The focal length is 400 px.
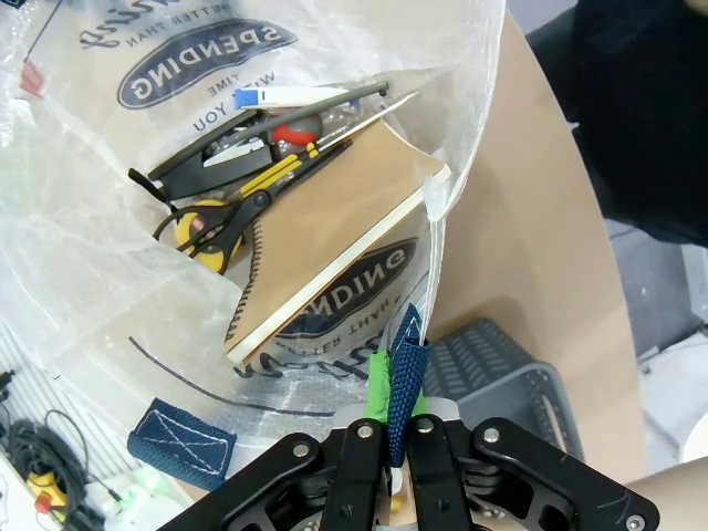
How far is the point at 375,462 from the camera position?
86mm

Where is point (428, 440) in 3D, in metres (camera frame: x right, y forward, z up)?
(0.021, 0.094, -0.041)

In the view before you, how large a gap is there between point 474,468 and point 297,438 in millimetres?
46

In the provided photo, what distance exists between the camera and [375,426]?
10.1cm

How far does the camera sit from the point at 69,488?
48.8 cm

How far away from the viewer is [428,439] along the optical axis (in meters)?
0.095

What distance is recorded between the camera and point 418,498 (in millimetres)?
75

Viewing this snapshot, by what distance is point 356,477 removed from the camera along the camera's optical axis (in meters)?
0.081

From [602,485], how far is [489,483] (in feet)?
0.098

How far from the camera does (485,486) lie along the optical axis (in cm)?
9.0

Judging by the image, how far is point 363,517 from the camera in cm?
7.0

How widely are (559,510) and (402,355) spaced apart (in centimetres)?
6.8

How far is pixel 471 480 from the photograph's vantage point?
9.1cm

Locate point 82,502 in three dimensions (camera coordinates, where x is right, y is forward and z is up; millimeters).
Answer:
(-452, 511, -388)

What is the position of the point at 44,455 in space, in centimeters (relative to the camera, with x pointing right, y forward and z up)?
(-49.5, 48.7, -29.4)

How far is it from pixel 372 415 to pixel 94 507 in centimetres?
68.6
